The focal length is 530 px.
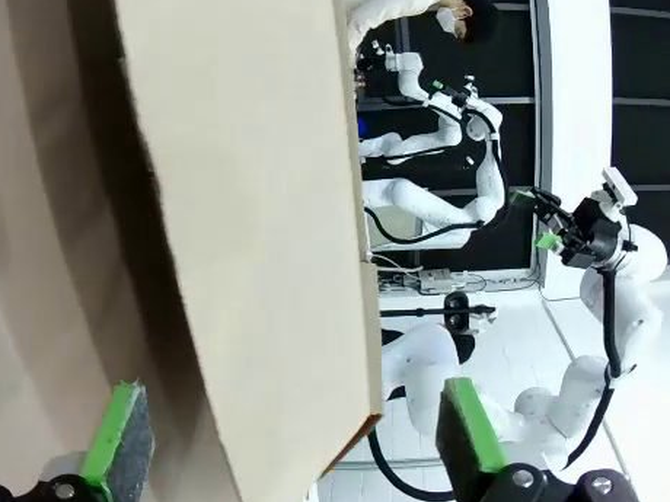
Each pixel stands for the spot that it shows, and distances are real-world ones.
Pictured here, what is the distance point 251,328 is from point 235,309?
14 mm

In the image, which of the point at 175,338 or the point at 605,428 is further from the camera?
the point at 605,428

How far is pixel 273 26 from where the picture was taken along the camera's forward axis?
200mm

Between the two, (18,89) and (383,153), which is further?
(383,153)

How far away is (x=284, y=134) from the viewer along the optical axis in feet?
0.71

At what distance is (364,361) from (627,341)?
0.64m

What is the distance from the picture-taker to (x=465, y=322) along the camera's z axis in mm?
2137

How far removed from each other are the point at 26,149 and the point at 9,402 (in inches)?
3.26

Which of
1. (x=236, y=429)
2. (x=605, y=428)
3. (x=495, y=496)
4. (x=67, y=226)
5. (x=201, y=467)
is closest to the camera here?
(x=495, y=496)

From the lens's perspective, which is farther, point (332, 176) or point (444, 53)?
point (444, 53)

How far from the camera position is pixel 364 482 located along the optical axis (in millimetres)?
3125

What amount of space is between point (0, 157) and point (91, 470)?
0.10 metres

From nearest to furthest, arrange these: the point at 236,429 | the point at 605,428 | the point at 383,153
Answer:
the point at 236,429 < the point at 383,153 < the point at 605,428

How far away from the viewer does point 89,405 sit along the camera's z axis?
0.18 meters

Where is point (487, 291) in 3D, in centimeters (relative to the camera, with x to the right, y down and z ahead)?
(162.1, 43.0, 545.3)

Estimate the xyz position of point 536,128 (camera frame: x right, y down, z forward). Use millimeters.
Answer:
(1887, -1122, 4586)

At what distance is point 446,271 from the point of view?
5533 millimetres

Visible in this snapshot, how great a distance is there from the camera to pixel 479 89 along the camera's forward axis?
4531 mm

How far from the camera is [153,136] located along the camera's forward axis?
6.17 inches

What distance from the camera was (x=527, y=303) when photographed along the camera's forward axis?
513.2cm

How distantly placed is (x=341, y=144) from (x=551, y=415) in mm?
1006

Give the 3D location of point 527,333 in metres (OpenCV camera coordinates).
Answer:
(1.792, 0.761, 4.636)
